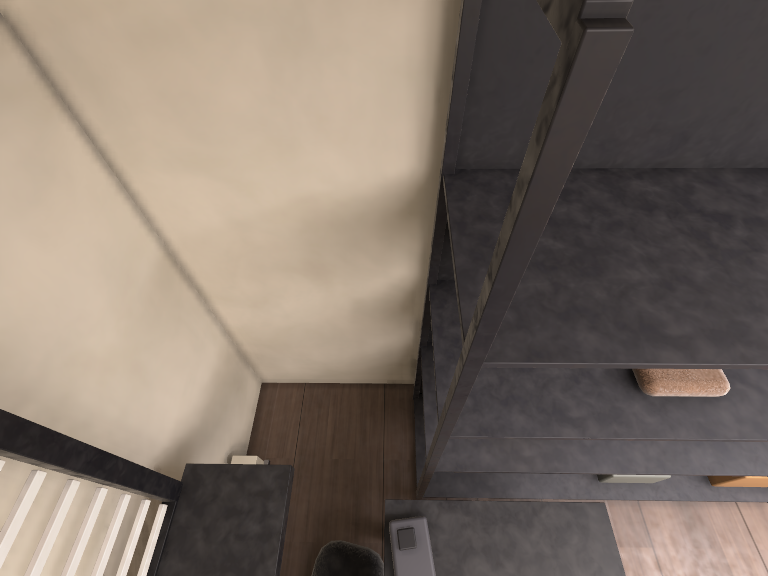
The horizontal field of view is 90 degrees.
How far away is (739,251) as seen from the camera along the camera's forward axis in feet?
2.423

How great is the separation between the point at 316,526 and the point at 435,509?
2.915ft

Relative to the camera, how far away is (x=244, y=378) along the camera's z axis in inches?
75.68

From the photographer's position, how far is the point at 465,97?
2.440 ft

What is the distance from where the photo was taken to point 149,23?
2.405 ft

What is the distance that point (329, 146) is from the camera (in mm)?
943

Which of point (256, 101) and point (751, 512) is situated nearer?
point (256, 101)

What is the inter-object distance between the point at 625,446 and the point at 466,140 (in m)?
1.213

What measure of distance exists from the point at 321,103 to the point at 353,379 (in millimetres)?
1565

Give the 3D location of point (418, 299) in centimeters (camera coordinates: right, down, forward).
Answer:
(13.3, 4.4, 147.7)

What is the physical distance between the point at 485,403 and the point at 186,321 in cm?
106.3

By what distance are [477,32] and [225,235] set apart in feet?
2.941

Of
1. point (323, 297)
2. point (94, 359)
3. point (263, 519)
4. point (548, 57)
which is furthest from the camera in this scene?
point (323, 297)

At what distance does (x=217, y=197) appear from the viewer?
1.080 meters

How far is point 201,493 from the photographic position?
1.070 m

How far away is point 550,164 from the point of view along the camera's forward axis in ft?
0.994

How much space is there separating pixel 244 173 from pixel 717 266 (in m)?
1.070

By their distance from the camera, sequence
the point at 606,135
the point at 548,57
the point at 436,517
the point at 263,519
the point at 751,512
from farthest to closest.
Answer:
the point at 751,512 > the point at 436,517 > the point at 263,519 > the point at 606,135 > the point at 548,57

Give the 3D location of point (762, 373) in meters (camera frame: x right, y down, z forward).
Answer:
(1.031, 0.233, 1.043)

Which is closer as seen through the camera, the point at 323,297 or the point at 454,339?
the point at 454,339

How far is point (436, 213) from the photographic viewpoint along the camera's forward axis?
991 mm

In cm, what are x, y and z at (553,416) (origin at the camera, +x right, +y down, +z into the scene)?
(43.6, 33.0, 98.4)

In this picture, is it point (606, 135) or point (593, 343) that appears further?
point (606, 135)
